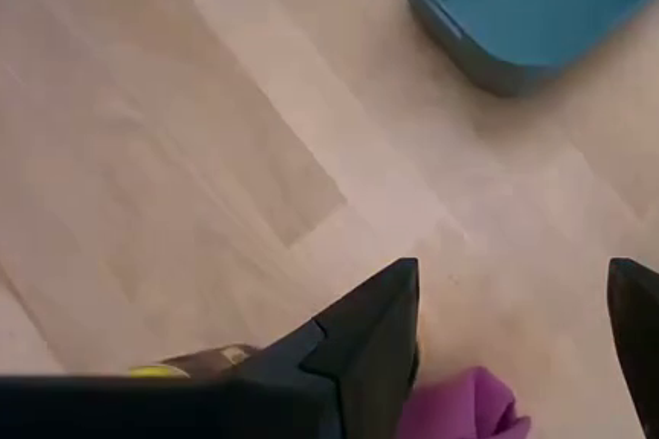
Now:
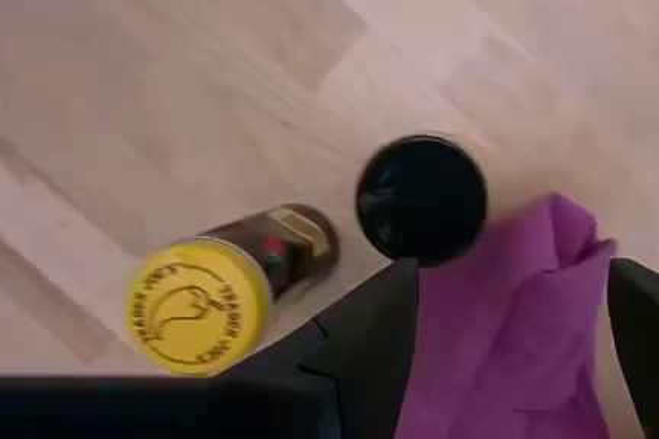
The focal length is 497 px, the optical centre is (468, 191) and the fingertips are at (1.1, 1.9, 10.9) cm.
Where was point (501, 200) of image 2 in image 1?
[431, 368]
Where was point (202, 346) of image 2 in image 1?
out of view
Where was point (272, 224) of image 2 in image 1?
[222, 360]
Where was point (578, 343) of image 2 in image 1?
out of view
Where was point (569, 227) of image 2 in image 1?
[490, 400]
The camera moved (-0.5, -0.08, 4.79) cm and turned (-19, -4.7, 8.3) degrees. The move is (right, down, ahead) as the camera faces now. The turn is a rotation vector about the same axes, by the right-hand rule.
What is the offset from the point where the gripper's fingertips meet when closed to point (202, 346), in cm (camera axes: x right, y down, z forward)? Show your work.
Same point in image 1: out of view, so can't triangulate
Depth by eye ≈ 17.3 cm
Right of the camera ≈ -9.4 cm
Down from the camera ≈ 5.5 cm
From the fingertips = (right, down, depth) − fingertips = (-9.4, 5.5, 17.3) − (1.1, 1.9, 10.9) = (-10.5, 3.6, 6.4) cm
Between the fingers? no
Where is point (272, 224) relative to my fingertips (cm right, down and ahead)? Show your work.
Same point in image 1: (222, 360)
Lens distortion: small
Without the rotation = (222, 360) rotated by (19, 4.7, -8.3) degrees = (297, 214)
Parallax in x = 297 − 272 = 25 px
Pixels from centre = 297 − 468 = -171 px
Depth = (focal length × move right − pixels from centre × move ahead) ÷ parallax = (497 × (-0.5) − (-171) × 4.79) ÷ 25 = (-248.5 − (-819.09)) ÷ 25 = 570.59 ÷ 25 = 22.8 cm
Right of the camera = (x − centre x) × depth ÷ focal length = (272 − 468) × 22.8 ÷ 497 = -9.0 cm
Down from the camera = (y − centre y) × depth ÷ focal length = (224 − 191) × 22.8 ÷ 497 = 1.5 cm
From the fingertips = (right, down, depth) − fingertips = (-9.0, 1.5, 22.8) − (1.1, 1.9, 10.9) = (-10.1, -0.4, 11.9) cm
Between the fingers? no
